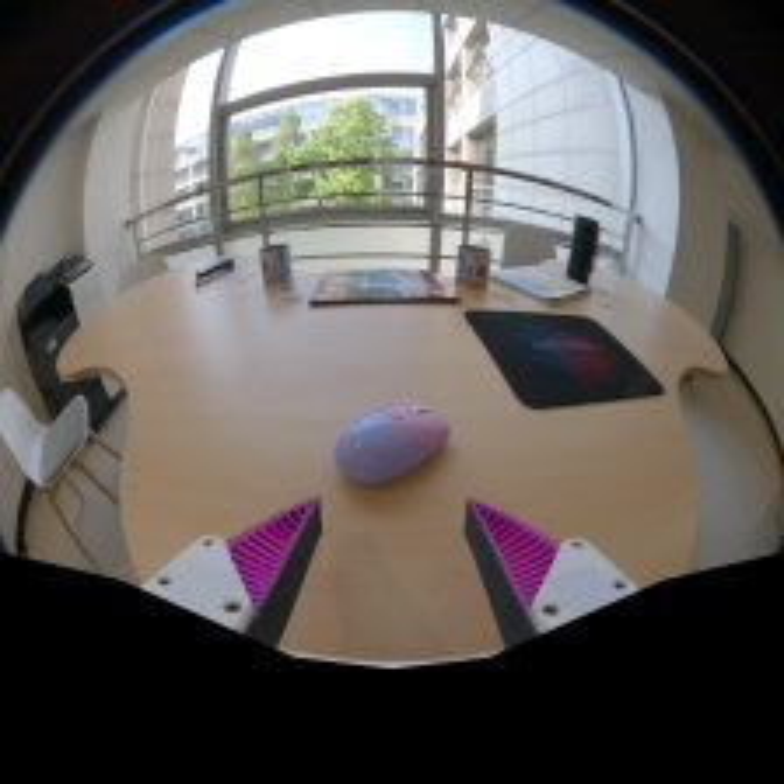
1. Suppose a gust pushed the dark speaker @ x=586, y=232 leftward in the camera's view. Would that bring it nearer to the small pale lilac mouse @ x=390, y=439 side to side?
yes
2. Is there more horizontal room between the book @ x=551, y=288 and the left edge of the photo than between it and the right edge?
yes
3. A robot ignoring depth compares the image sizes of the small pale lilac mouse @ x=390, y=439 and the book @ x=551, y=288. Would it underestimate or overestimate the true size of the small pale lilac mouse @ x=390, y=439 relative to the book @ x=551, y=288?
overestimate
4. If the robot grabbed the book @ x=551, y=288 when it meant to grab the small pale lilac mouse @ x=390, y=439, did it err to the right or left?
right
